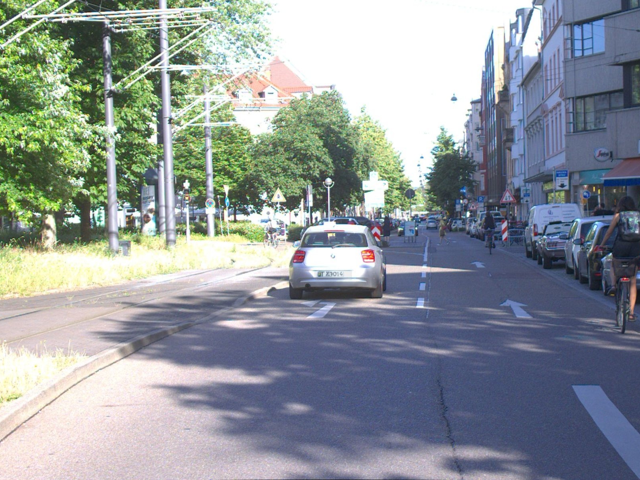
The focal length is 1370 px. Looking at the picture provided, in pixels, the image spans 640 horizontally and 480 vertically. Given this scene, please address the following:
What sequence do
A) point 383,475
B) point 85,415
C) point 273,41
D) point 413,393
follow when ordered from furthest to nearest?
point 273,41, point 413,393, point 85,415, point 383,475

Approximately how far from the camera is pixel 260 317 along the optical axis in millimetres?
21437

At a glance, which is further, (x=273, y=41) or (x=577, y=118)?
(x=577, y=118)

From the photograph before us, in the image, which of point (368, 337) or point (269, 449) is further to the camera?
point (368, 337)

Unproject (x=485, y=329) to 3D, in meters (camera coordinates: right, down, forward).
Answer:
(2.26, 1.20, 18.68)

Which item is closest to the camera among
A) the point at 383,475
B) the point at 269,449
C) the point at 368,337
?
the point at 383,475

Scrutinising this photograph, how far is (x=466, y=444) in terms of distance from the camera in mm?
9360

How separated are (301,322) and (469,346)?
4.58 meters

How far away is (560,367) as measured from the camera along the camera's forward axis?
14.2m

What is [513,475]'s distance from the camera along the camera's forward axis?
8.26m

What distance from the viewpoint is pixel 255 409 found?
1116 centimetres

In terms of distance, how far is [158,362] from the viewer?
14841mm

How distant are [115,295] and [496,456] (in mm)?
19011

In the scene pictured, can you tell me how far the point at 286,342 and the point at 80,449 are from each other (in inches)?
319

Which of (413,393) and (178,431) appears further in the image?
(413,393)

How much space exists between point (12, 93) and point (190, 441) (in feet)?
78.3

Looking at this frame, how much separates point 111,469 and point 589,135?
66.1 metres

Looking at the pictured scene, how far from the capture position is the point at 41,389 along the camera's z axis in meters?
11.7

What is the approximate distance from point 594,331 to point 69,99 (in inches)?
744

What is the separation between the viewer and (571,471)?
27.5 feet

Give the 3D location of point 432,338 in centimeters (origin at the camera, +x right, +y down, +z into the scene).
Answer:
(144, 125, 1755)

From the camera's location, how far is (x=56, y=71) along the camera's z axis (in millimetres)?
31022

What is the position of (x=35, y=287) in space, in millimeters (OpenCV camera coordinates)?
(-5857, 963, 28274)
